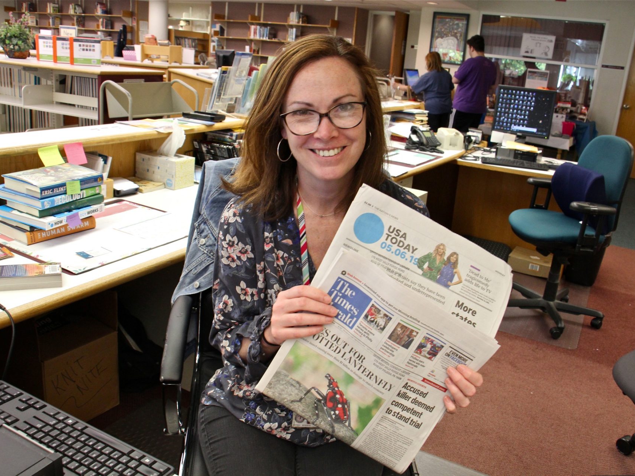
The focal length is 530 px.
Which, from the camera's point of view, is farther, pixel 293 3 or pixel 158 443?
pixel 293 3

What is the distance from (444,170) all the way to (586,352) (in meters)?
1.81

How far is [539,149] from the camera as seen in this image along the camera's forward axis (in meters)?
3.82

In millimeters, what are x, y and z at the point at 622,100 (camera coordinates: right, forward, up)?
(4424, 7598, 1985)

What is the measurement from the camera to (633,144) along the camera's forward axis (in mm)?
7674

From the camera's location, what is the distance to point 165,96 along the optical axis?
4.00m

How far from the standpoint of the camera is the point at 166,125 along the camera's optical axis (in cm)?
240

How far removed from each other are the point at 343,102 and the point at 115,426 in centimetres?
152

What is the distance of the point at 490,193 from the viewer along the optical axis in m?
4.07

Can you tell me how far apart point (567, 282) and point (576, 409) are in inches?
60.5

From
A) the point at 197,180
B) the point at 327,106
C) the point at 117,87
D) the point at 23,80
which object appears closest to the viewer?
the point at 327,106

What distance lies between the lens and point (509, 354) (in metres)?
2.65

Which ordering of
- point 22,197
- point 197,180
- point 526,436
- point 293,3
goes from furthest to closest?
point 293,3
point 197,180
point 526,436
point 22,197

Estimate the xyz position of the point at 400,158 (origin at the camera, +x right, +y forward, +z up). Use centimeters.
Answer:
(52, 329, 50)

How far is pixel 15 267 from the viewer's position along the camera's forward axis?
1.31 metres

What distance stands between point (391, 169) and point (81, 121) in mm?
3258

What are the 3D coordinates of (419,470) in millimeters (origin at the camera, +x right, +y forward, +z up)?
(355, 1834, -809)

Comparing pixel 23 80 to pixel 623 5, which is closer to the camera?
pixel 23 80

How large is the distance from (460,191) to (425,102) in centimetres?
206

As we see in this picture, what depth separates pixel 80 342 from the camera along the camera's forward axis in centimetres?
184

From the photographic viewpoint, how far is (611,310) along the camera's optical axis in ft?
10.5

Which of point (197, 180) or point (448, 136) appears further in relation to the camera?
point (448, 136)

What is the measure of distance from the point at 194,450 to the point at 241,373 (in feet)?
0.59
